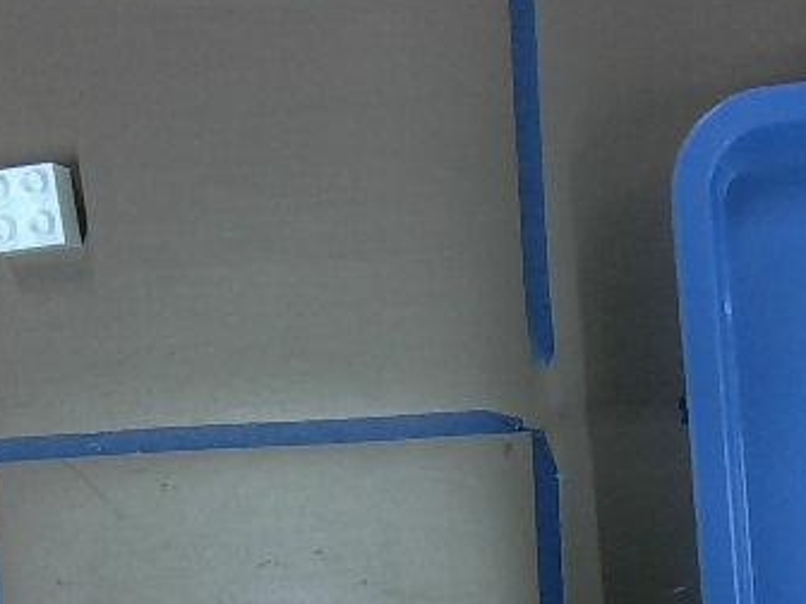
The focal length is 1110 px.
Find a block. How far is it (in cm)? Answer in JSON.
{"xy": [25, 202], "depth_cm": 44.1}
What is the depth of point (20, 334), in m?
0.47
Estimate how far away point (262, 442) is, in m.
0.46
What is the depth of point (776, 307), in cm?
44.7
